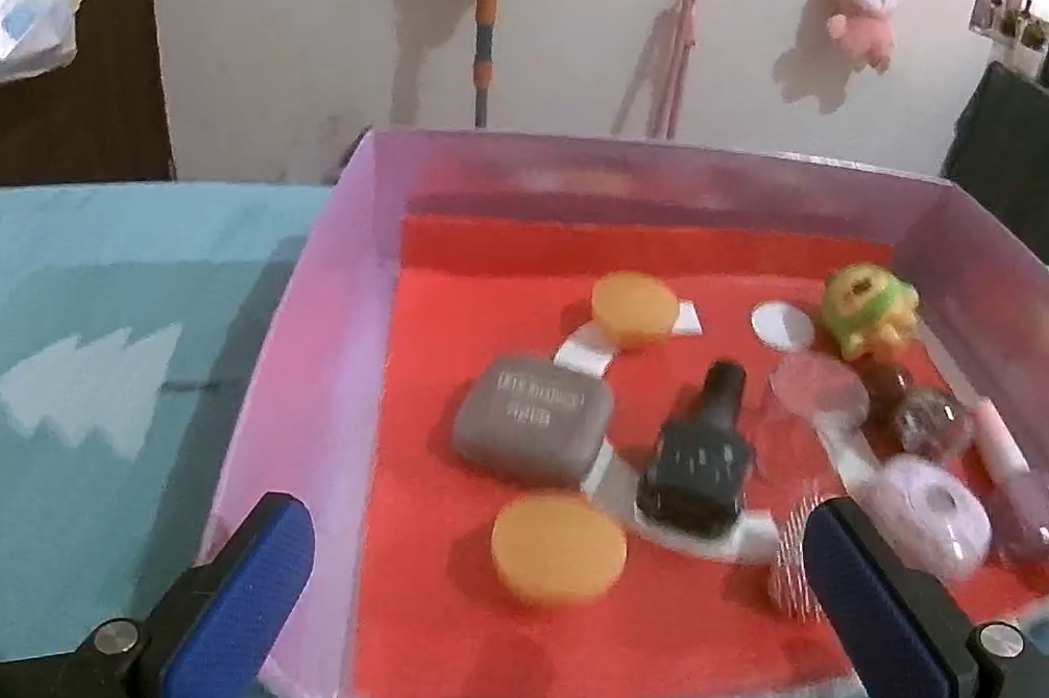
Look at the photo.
Packing a shelf left to right in the order shown in the photo, does the black nail polish bottle @ (697,457) go in before or after the grey compact?
After.

If a divider is placed between the grey compact and the black nail polish bottle @ (697,457), on which side of it in the image does the black nail polish bottle @ (697,457) end up, right or left?
Right.

If you were aiming the camera, would you swing it right or left to put the pink box @ (295,390) dead centre?
Left.

